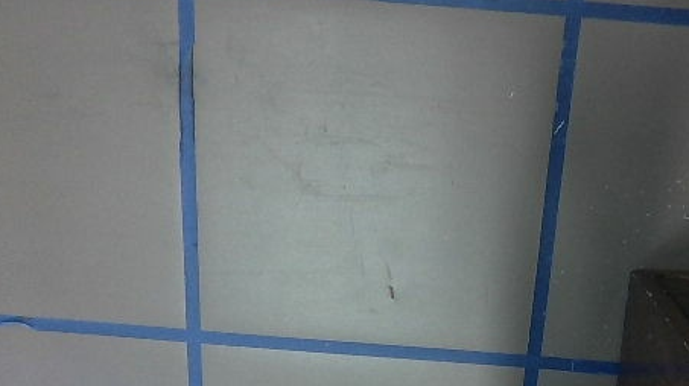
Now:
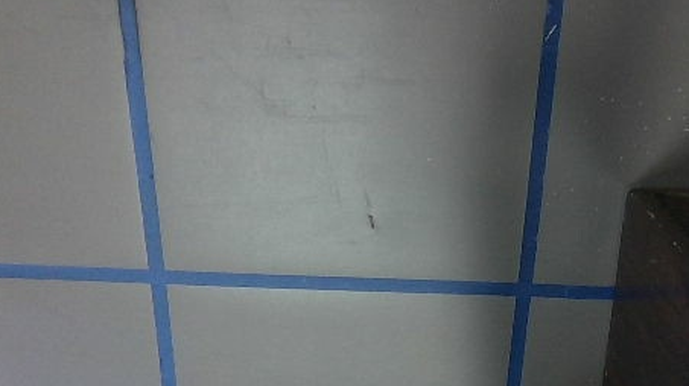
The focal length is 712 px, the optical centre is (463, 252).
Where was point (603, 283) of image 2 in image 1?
[607, 358]
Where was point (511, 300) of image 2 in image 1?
[521, 371]
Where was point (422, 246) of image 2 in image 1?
[437, 317]
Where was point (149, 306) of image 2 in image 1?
[184, 363]
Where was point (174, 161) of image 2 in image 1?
[217, 232]
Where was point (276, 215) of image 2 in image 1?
[305, 283]
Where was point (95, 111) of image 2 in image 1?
[151, 186]
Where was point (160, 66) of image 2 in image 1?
[211, 148]
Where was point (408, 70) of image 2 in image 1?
[430, 157]
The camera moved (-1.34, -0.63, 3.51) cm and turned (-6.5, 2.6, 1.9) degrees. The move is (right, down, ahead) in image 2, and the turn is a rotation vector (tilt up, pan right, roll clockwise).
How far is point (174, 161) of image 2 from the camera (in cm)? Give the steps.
Same point in image 1: (217, 232)
Lens distortion: small
Without the rotation = (217, 232) rotated by (6.5, -2.6, -1.9) degrees = (176, 158)
Parallax in y = 158 − 161 = -3 px, too small to triangulate
Estimated depth ≈ 43.2 cm
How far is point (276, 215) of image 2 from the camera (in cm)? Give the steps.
Same point in image 1: (305, 283)
Lens distortion: small
Without the rotation = (305, 283) rotated by (6.5, -2.6, -1.9) degrees = (270, 208)
Parallax in y = 208 − 215 = -7 px, too small to triangulate
Estimated depth ≈ 44.7 cm
